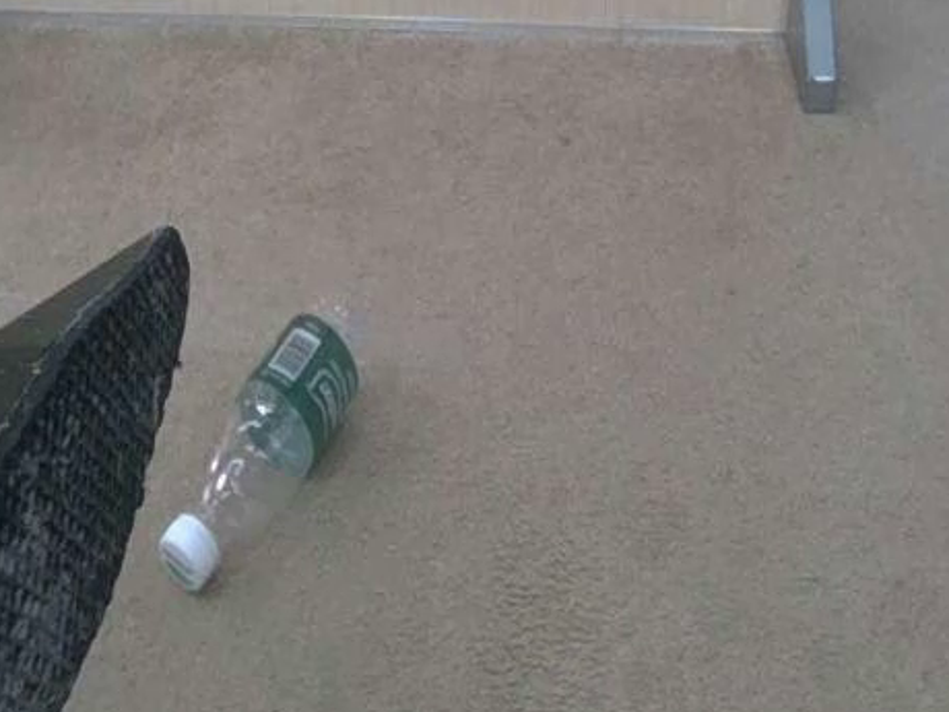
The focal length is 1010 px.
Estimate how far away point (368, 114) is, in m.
0.97
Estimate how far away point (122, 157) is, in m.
0.92
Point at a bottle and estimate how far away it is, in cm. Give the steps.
Location: (275, 444)
Edge pixels: (224, 435), (301, 479)
Apparent size = sqrt((301 - 224)^2 + (479 - 435)^2) = 89 px
Actual size ≈ 5.3 cm
Depth = focal length * actual size / apparent size = 1010 * 5.3 / 89 = 60.1 cm
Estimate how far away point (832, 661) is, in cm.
53.0
